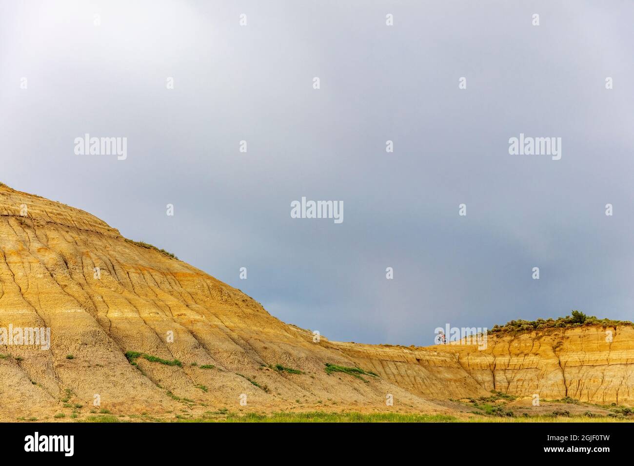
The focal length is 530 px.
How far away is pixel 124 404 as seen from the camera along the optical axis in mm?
29297

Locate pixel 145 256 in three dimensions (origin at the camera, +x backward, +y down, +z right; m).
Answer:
(-50.03, 2.25, -16.35)

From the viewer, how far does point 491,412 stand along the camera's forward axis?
49.8m

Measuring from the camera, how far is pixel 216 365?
122 ft

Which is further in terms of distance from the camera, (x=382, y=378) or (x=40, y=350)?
(x=382, y=378)

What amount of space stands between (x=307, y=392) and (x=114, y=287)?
55.7 ft

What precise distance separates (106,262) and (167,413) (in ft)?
62.4

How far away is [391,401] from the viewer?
4184 cm

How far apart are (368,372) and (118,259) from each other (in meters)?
25.4

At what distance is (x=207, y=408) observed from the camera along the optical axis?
30.8 meters

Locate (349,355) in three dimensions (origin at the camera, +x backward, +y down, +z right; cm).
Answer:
(-5984, 1395, 369)

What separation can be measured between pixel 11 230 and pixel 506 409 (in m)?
47.3

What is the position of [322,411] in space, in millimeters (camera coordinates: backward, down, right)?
(-32188, 10935, 343)

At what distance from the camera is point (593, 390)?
6122cm

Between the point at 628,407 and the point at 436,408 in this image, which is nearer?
the point at 436,408

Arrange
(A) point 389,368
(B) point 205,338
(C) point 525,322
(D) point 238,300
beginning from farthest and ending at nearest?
(C) point 525,322 > (A) point 389,368 > (D) point 238,300 > (B) point 205,338

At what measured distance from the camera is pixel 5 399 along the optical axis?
26953 millimetres

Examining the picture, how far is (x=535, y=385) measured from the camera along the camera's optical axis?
214ft

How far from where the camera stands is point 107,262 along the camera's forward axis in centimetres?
4362

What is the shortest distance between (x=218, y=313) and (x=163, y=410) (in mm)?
16295

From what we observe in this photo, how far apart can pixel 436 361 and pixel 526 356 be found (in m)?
11.9
